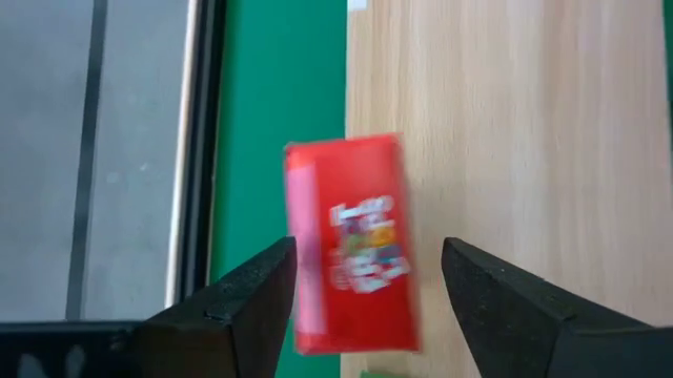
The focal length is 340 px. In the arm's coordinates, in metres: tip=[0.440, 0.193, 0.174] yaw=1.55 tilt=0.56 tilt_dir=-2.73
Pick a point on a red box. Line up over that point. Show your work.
Red box: pixel (352, 242)
Where the gripper would land: (371, 251)
Error right in the image ~ -0.005 m
Error up in the image ~ 0.003 m
Image right, in the arm's axes = (cos(yaw), sin(yaw)) = (cos(1.55), sin(1.55)) = (0.021, 1.000)
Image up, in the arm's axes = (-sin(yaw), cos(yaw)) = (-1.000, 0.021)
Move = error right * image right + error up * image up = -0.005 * (0.021, 1.000) + 0.003 * (-1.000, 0.021) = (-0.003, -0.005) m
Target = tip + move = (0.440, 0.193) + (-0.003, -0.005) = (0.437, 0.188) m
Distance to move = sqrt((-0.003)**2 + (-0.005)**2) = 0.006 m
Lined up to begin with (within 0.02 m)? 0.006 < 0.02, so yes
